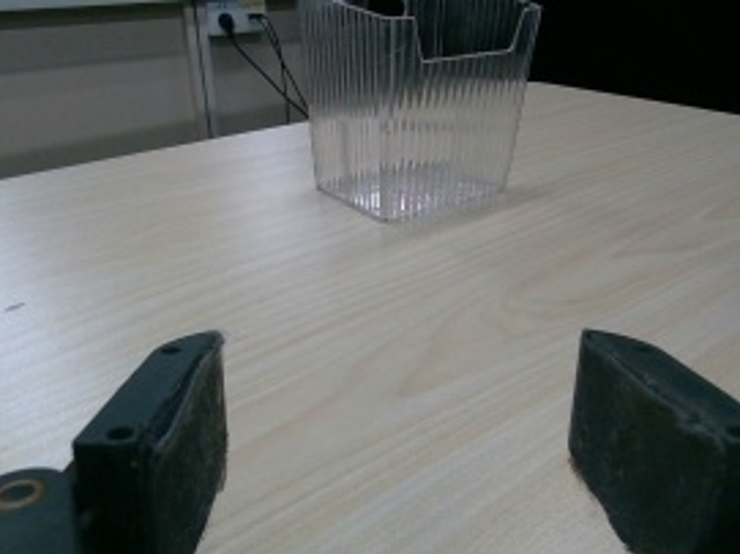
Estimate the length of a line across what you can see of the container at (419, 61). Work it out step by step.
Real span: about 12.1 cm
Edges: (309, 110), (520, 110)
Span in the image = 520 - 309 = 211 px
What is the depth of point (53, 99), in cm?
139.1
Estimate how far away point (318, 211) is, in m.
0.353
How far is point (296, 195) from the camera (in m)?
0.374
